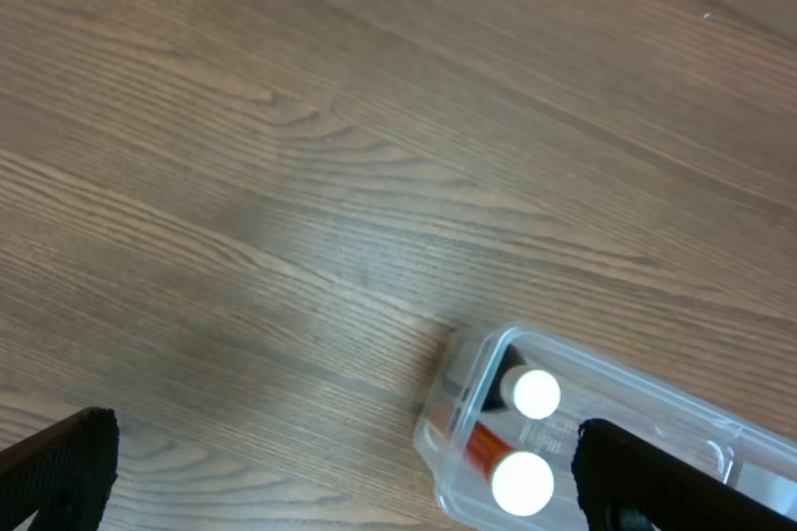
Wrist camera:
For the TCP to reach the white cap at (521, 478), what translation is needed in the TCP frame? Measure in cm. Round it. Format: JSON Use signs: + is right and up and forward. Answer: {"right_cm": 10, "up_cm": -15, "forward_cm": 11}
